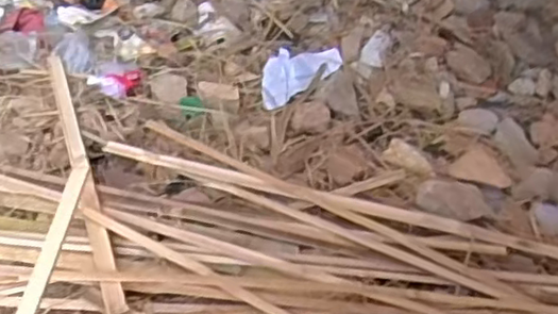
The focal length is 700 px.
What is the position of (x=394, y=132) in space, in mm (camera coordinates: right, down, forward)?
(194, -41, 1176)

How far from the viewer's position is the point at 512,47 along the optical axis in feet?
4.234

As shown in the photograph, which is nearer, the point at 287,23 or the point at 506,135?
the point at 506,135

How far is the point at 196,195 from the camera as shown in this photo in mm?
1034

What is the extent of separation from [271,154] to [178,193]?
0.593 ft

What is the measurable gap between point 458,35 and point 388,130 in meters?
0.327

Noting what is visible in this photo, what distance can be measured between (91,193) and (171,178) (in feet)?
0.433

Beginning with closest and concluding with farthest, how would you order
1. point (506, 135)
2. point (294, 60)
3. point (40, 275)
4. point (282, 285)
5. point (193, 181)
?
1. point (40, 275)
2. point (282, 285)
3. point (193, 181)
4. point (506, 135)
5. point (294, 60)

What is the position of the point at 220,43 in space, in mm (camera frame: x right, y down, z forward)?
(-111, -216, 1322)

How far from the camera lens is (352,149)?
1151mm

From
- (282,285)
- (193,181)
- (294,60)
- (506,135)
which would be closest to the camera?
(282,285)

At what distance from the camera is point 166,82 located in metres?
1.193

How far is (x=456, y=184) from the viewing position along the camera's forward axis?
1.021 metres

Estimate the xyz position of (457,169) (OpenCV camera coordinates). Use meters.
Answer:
(0.283, 0.020, 1.115)

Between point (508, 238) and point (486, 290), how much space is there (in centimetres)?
10.1

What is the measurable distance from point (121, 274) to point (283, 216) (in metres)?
0.245

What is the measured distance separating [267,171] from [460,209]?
0.991ft

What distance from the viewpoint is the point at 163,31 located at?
1334 millimetres

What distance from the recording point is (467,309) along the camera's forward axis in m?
0.896

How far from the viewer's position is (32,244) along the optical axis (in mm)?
924

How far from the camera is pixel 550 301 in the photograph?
2.999 feet

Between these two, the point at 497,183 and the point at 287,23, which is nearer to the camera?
the point at 497,183

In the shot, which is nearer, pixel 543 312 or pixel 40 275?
pixel 40 275
